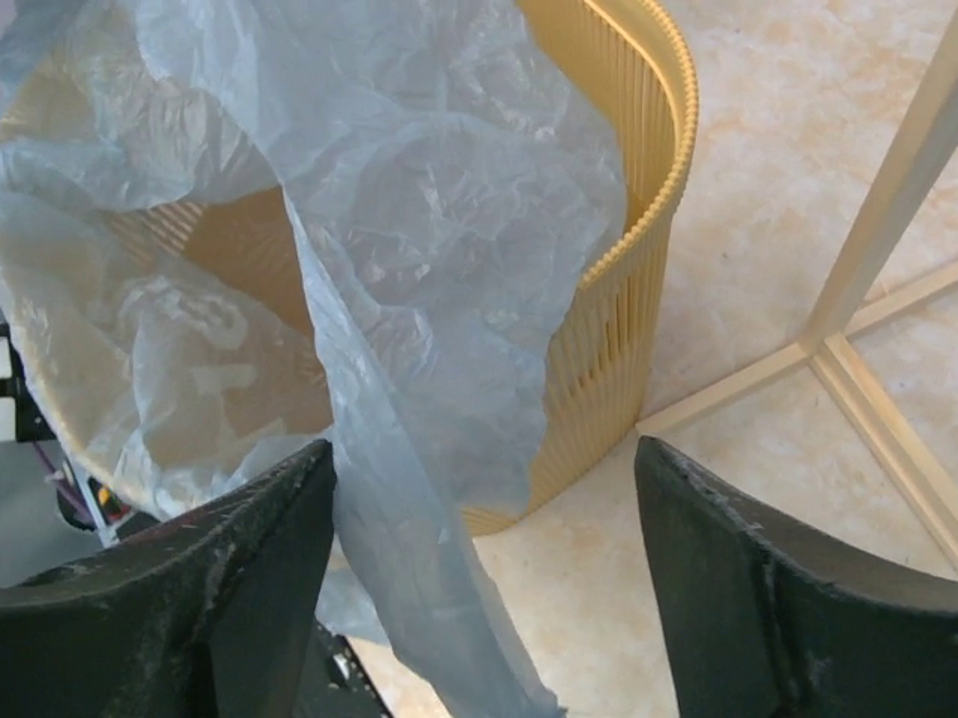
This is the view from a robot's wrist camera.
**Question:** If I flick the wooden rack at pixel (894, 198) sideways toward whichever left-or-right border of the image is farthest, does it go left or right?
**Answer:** Left

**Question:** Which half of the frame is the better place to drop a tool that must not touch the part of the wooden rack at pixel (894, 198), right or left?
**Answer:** Left

